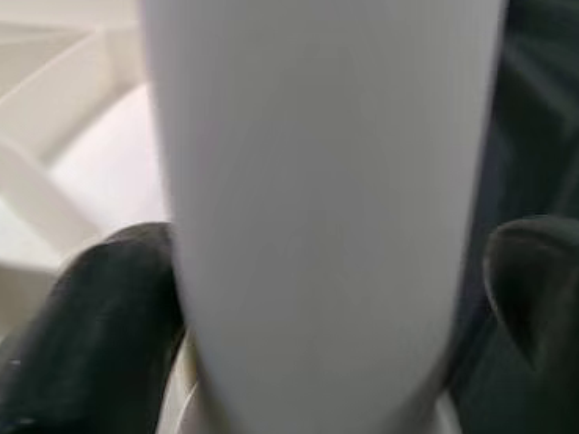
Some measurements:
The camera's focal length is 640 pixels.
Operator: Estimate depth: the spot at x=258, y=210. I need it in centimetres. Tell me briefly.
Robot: Looks like 6.3 centimeters.
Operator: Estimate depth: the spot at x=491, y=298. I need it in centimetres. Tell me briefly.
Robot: Looks like 9.4 centimeters.
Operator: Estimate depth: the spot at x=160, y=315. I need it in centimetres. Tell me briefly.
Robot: Looks like 7.7 centimeters.
